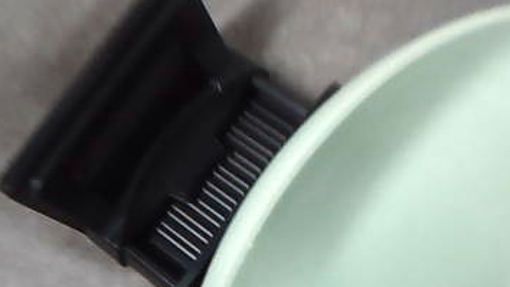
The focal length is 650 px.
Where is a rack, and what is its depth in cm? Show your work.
Position in the image: (133, 163)
Edges: (96, 243), (231, 48)
Apparent size = √((231 - 96)² + (243 - 48)²) = 237 px
Actual size ≈ 11.0 cm
Distance = focal length · actual size / apparent size = 650 · 11.0 / 237 = 30.2 cm
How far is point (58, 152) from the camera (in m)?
0.256
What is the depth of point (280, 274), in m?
0.180
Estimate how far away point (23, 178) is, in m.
0.254
